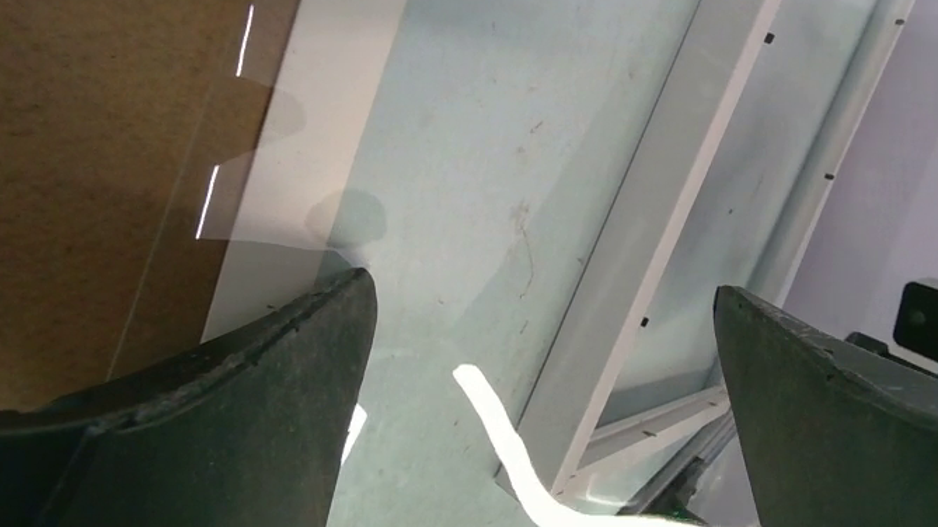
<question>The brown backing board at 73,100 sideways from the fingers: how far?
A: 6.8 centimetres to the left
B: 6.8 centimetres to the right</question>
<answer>A</answer>
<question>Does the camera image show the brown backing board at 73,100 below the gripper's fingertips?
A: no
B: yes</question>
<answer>A</answer>
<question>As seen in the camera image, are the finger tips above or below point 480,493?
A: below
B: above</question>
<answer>B</answer>
